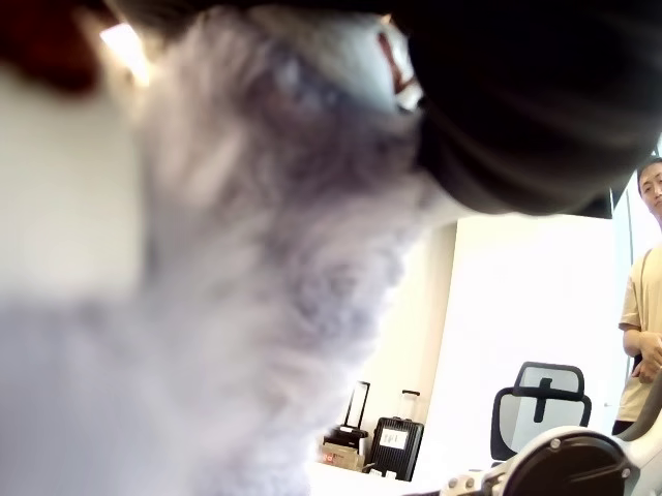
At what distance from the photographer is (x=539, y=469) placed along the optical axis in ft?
0.448

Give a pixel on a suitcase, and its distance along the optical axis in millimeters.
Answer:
[398,445], 3229 millimeters

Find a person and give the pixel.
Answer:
(641,311)

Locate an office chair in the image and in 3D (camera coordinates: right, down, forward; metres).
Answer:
(538, 408), at (0.959, 0.700, 1.690)

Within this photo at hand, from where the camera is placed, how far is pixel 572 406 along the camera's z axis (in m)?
1.620
